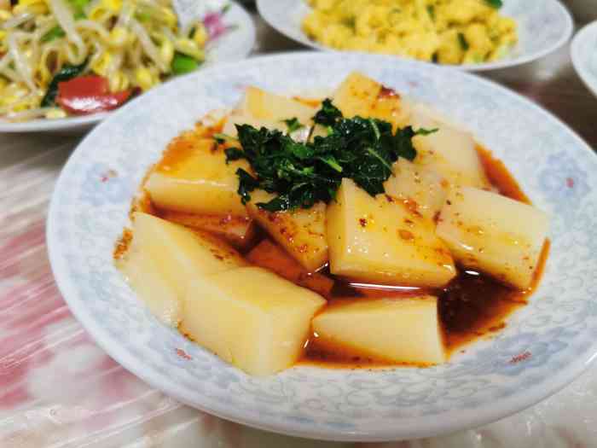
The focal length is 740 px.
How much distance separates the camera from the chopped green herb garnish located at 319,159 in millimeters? 273 mm.
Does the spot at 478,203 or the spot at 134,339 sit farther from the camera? The spot at 478,203.
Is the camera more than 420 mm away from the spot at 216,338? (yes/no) No.
